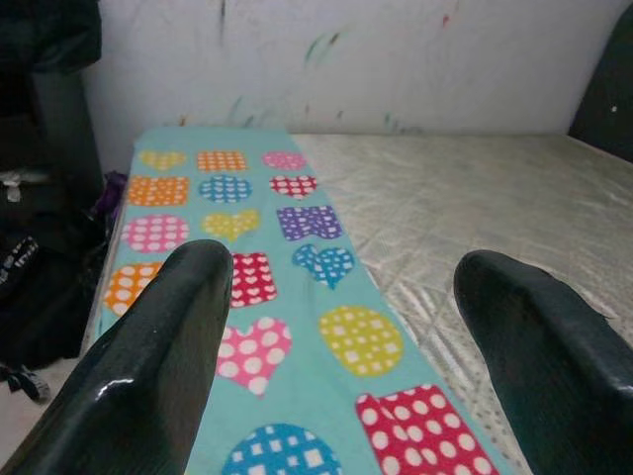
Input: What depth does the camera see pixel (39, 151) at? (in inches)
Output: 35.4 in.
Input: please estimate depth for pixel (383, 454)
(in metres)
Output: 0.456 m.
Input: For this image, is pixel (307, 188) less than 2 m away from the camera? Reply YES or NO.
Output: YES.
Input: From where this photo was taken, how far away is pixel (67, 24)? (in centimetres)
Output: 82.2 cm.
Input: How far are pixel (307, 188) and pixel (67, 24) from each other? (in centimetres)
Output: 61.2 cm.
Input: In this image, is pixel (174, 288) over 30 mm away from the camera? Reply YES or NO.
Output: YES.
